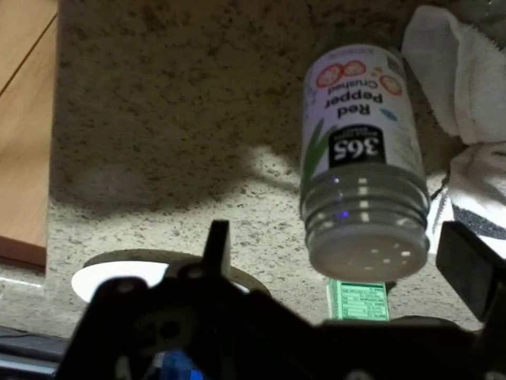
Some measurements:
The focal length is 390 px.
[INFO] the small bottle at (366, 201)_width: 4.3 cm
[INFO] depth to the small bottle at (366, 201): 12.6 cm
